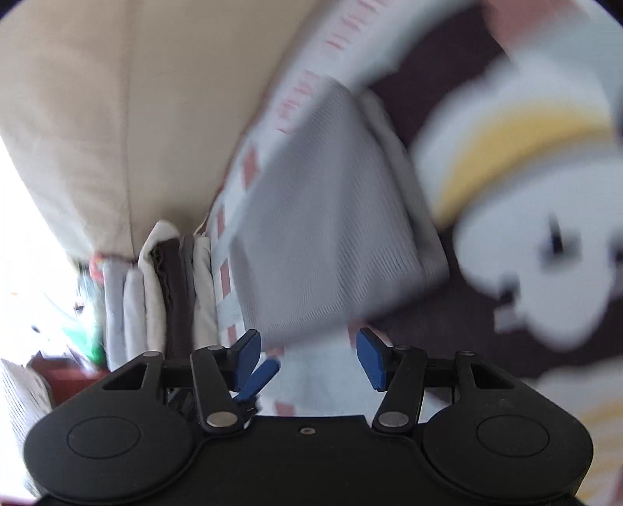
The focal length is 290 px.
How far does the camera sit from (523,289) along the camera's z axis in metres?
0.10

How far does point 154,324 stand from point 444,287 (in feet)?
2.00

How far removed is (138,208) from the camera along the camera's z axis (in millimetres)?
629

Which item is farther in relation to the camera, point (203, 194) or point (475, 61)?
point (203, 194)

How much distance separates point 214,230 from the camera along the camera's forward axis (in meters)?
0.61

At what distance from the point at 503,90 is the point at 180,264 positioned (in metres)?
0.69

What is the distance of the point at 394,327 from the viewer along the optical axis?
7.13 inches

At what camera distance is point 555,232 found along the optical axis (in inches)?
3.49

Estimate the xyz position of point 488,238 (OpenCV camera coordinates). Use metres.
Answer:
(0.086, -0.015, 0.120)

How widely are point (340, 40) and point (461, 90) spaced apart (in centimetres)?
16.3

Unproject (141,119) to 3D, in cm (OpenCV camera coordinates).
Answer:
(-27.4, -24.7, 37.7)

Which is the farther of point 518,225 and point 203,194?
point 203,194

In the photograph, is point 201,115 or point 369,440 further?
point 201,115

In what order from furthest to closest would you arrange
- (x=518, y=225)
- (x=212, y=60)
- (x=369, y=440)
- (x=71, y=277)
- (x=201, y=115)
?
(x=71, y=277), (x=201, y=115), (x=212, y=60), (x=518, y=225), (x=369, y=440)

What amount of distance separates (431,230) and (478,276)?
0.04m

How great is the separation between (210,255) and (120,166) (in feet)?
0.96

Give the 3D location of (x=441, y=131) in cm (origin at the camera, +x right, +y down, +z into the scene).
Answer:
(7.6, -7.9, 14.0)

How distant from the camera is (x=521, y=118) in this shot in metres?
0.10

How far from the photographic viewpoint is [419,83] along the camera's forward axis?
0.15 meters

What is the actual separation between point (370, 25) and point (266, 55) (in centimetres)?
20.0

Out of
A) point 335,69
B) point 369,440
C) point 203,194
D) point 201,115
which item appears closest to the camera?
point 369,440

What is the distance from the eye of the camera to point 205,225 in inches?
27.48

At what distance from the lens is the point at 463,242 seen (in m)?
0.13
